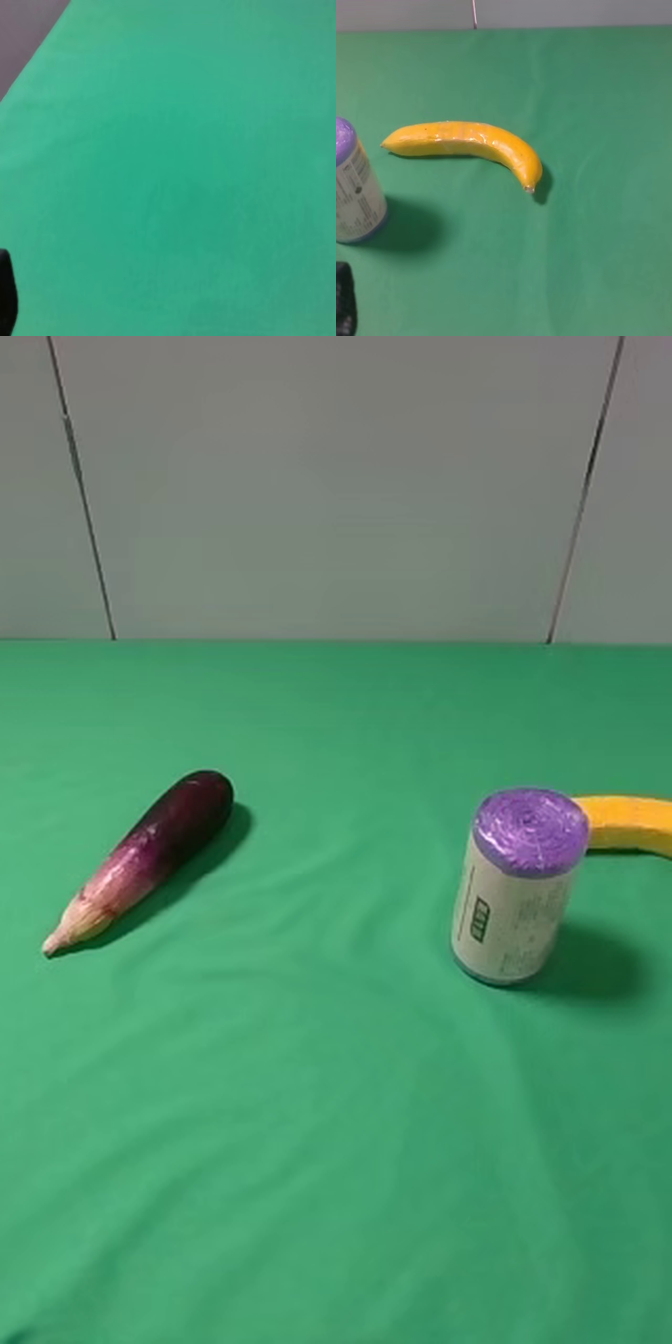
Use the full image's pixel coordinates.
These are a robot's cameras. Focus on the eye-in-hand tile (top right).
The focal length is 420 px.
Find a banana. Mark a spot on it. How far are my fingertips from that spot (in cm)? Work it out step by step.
Where the fingertips would meet: at (514, 279), depth ≈ 12.0 cm
Banana: at (468, 143), depth ≈ 45.5 cm
Ahead = object depth - fingertip depth = 45.5 - 12.0 = 33.5 cm
Right of the fingertips ≈ -3.6 cm
Down from the fingertips ≈ -6.0 cm
Distance = √(ahead² + right² + down²) = √(33.5² + (-3.6)² + (-6.0)²) = 34.2 cm
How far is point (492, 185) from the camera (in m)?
0.448
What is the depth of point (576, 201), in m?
0.432
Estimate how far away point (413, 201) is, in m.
0.438
